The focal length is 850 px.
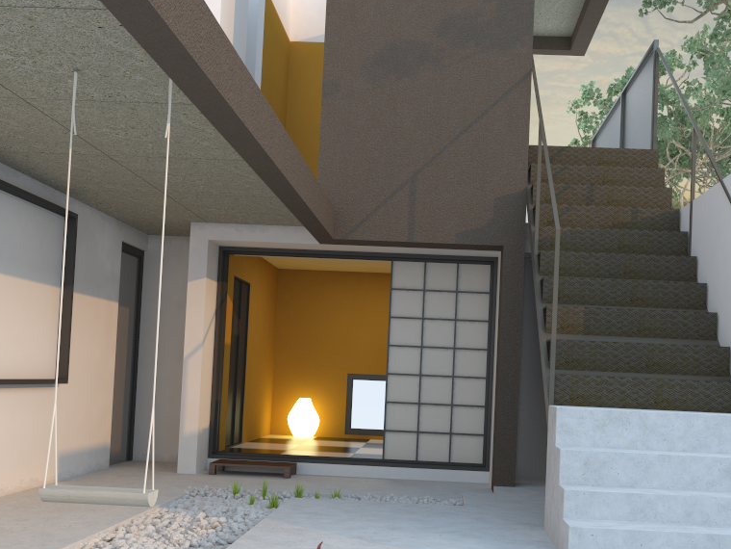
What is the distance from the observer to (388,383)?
25.4 feet

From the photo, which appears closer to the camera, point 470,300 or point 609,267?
point 609,267

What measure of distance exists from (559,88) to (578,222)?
546 inches

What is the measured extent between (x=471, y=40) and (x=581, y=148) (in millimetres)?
1298

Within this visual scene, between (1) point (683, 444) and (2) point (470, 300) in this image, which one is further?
(2) point (470, 300)

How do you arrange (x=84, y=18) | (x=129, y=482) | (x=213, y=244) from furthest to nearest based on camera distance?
(x=213, y=244)
(x=129, y=482)
(x=84, y=18)

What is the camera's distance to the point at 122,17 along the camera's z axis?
9.46 feet

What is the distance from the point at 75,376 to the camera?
6863mm

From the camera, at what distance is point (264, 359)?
10.0 metres

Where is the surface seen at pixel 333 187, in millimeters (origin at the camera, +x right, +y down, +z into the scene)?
(-265, -721, 7209)

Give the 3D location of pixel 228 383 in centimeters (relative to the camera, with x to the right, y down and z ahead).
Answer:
(-134, 108, 838)

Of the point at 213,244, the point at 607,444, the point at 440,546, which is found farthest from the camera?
the point at 213,244

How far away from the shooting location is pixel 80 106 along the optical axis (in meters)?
4.39

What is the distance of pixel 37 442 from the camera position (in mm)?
6249

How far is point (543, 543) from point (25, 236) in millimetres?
4024

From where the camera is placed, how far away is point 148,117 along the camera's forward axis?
14.8 ft

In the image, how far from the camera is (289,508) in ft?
17.4

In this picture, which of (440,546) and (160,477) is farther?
(160,477)

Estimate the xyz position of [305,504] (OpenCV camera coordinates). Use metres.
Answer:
(-0.39, 1.50, 5.48)

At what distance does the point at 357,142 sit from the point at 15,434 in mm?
3472

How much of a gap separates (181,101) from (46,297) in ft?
9.02

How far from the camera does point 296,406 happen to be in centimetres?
1017

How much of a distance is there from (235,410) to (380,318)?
8.28ft
